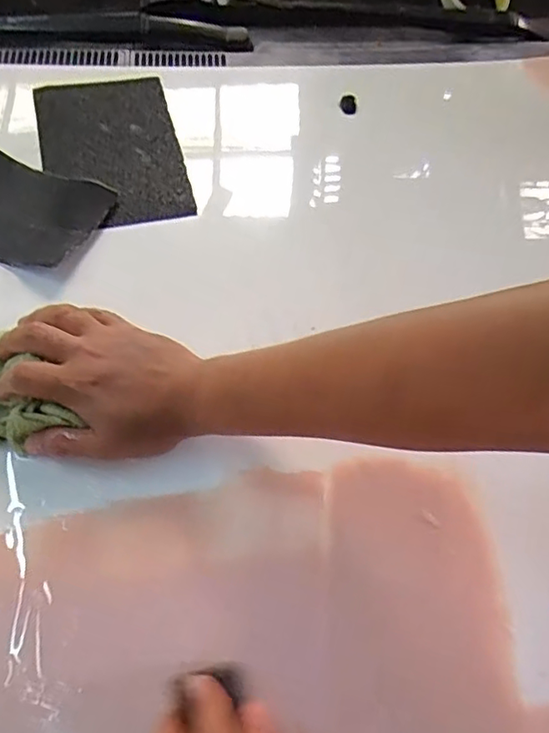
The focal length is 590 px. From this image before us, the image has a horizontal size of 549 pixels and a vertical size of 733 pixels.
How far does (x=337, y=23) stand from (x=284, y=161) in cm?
161.3

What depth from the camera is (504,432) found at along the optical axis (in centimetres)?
31.2

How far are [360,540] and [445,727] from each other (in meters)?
0.134

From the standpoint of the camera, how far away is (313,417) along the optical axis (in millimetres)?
371

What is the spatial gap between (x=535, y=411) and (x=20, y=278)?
0.432m

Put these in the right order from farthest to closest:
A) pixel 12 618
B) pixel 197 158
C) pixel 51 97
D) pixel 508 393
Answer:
1. pixel 197 158
2. pixel 51 97
3. pixel 12 618
4. pixel 508 393

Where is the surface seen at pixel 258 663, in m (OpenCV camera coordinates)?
(-0.011, 0.199, 0.387)

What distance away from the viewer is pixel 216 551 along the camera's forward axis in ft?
1.355

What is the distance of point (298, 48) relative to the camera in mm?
783

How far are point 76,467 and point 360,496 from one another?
0.214 m

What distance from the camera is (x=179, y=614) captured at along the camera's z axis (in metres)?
0.394

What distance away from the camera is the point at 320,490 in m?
0.447

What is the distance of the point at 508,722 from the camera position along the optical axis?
0.404 m

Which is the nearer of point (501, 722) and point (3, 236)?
point (501, 722)

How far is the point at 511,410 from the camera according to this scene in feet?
0.997

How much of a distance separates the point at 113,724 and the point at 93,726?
1.3 cm

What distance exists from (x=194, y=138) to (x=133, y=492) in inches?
77.07

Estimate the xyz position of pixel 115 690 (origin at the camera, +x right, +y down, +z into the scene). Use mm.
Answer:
(-104, 212, 374)

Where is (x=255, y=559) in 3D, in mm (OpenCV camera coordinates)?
(-13, 138, 414)

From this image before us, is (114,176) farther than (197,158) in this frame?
No

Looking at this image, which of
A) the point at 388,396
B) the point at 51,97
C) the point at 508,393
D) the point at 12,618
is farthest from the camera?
the point at 51,97

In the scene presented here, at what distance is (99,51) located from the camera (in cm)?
73.3

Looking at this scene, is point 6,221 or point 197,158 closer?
point 6,221
